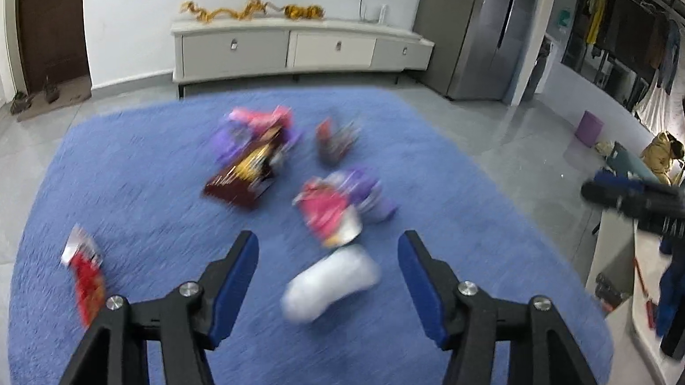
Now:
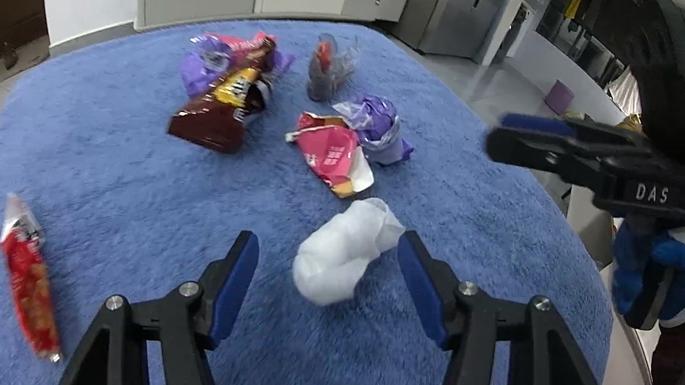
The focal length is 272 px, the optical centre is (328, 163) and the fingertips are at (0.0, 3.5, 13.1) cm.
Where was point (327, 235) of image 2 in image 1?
[310, 276]
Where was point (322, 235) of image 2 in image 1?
[306, 276]
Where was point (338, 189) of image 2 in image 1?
[328, 242]
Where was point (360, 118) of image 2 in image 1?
[346, 187]
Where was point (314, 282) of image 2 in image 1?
[297, 308]
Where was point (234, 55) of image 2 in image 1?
[255, 131]
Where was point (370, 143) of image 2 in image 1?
[356, 206]
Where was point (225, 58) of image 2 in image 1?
[248, 133]
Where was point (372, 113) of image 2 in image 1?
[355, 182]
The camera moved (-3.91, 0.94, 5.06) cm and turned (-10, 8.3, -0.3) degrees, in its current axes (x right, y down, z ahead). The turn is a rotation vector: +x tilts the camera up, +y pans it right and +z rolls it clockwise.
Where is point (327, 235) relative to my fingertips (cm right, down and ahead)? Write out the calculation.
In image 1: (310, 276)
Lens distortion: small
With the camera's turn undone = (310, 276) rotated by (10, -8.3, 0.3) degrees = (271, 225)
Shift in x = 271 - 327 = -56 px
Pixels from centre = 271 - 328 = -57 px
Depth = (focal length × move right - pixels from centre × move ahead) / shift = (272 × (-3.91) - (-57) × 5.06) / (-56) = (-1063.52 - (-288.42)) / (-56) = -775.1 / (-56) = 13.8 cm
Right of the camera = (x - centre x) × depth / focal length = (327 - 328) × 13.8 / 272 = -0.1 cm
Down from the camera = (y - centre y) × depth / focal length = (235 - 163) × 13.8 / 272 = 3.7 cm
From the fingertips = (right, down, depth) - fingertips = (-0.1, 3.7, 13.8) - (0.0, 3.5, 13.1) = (-0.1, 0.2, 0.7) cm
Between the fingers? maybe
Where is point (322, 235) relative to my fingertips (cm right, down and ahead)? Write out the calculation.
In image 1: (306, 276)
Lens distortion: small
With the camera's turn undone = (306, 276) rotated by (10, -8.3, 0.3) degrees = (267, 225)
Shift in x = 267 - 322 = -55 px
Pixels from centre = 267 - 328 = -61 px
Depth = (focal length × move right - pixels from centre × move ahead) / shift = (272 × (-3.91) - (-61) × 5.06) / (-55) = (-1063.52 - (-308.66)) / (-55) = -754.86 / (-55) = 13.7 cm
Right of the camera = (x - centre x) × depth / focal length = (322 - 328) × 13.7 / 272 = -0.3 cm
Down from the camera = (y - centre y) × depth / focal length = (235 - 163) × 13.7 / 272 = 3.6 cm
From the fingertips = (right, down, depth) - fingertips = (-0.3, 3.6, 13.7) - (0.0, 3.5, 13.1) = (-0.3, 0.1, 0.6) cm
Between the fingers? maybe
